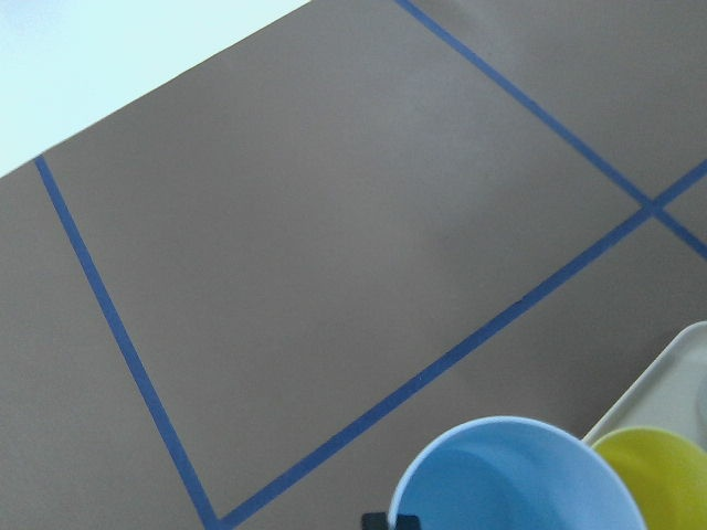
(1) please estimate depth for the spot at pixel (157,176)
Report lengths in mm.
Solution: I'd say 505 millimetres.
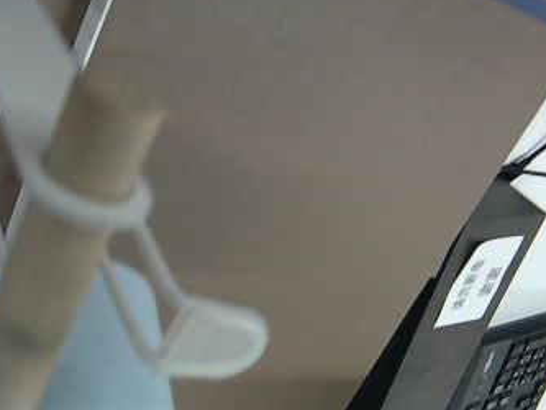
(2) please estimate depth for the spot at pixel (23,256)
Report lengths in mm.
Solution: I'd say 109 millimetres.
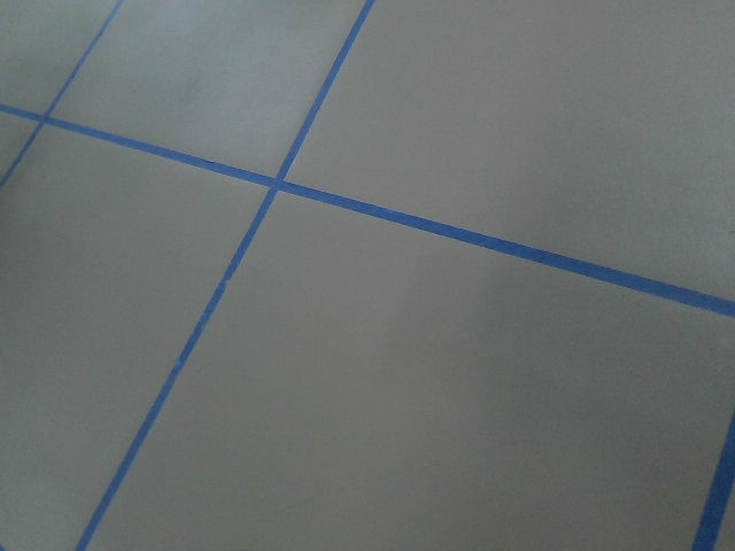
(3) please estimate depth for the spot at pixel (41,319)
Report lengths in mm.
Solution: I'd say 548 millimetres.
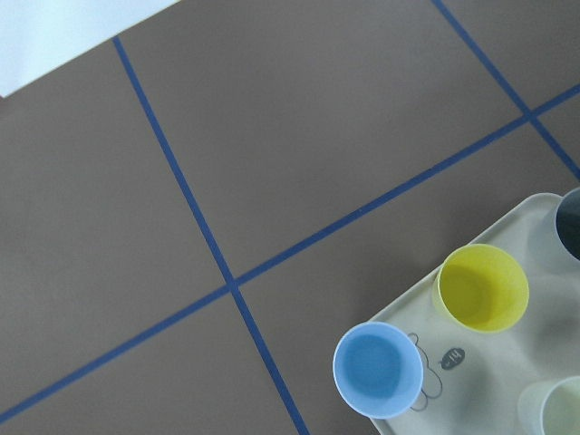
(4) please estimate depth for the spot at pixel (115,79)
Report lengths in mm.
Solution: I'd say 644 millimetres.
